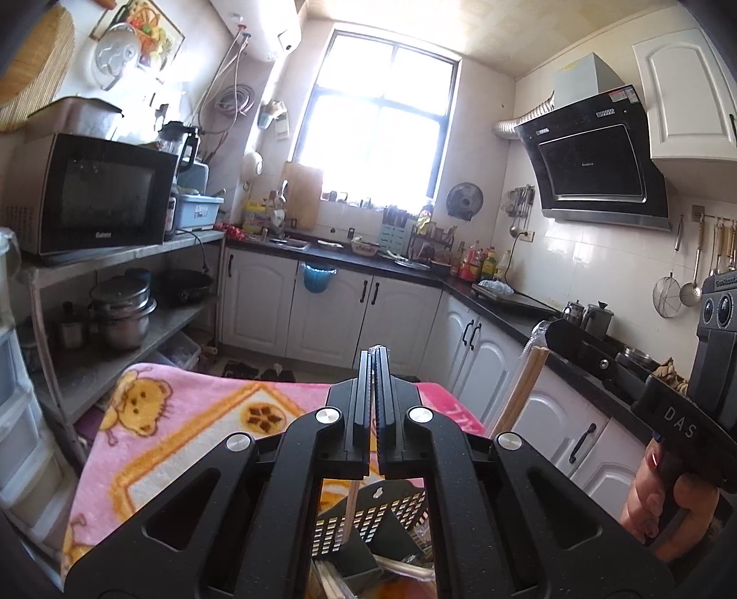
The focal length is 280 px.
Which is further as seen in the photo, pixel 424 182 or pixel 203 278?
pixel 424 182

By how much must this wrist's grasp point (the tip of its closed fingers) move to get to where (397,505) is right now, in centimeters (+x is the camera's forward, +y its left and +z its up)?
(12.7, -3.4, -20.6)

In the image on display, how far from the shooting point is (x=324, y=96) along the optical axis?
72.95 inches

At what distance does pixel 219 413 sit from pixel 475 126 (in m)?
2.466

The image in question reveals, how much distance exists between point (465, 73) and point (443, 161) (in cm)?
96.1

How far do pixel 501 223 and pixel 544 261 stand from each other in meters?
0.620

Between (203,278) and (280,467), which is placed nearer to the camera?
(280,467)

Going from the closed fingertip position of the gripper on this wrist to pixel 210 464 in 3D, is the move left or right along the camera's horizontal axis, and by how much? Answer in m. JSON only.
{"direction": "left", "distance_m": 0.040}

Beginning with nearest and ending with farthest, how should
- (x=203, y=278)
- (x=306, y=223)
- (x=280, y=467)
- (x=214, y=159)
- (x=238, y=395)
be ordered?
(x=280, y=467)
(x=238, y=395)
(x=203, y=278)
(x=214, y=159)
(x=306, y=223)

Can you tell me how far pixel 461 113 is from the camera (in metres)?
1.901

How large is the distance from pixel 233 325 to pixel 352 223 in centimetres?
108.6

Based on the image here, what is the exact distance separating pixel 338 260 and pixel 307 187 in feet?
2.486

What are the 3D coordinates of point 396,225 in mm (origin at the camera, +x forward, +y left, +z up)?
(2044, -212, 506)

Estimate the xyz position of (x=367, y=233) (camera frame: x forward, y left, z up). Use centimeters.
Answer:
(203.7, 0.1, 43.7)

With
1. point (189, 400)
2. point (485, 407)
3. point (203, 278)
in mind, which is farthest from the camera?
point (203, 278)

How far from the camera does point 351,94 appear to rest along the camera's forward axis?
187.6cm

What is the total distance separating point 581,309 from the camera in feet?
3.244

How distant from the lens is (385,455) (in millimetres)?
66

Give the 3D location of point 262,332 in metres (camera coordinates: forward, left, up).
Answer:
(1.570, 0.613, -0.227)

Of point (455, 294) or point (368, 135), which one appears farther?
point (368, 135)

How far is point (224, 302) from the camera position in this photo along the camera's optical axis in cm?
149.3

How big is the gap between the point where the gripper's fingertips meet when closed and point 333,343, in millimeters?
1537

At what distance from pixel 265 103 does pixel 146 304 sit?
154.5 centimetres

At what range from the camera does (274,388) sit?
0.589m

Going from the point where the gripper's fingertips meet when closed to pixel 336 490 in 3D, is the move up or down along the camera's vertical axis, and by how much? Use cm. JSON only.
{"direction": "down", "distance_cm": 27.1}

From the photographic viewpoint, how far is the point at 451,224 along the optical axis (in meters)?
2.065

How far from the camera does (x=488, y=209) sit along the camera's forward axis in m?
2.058
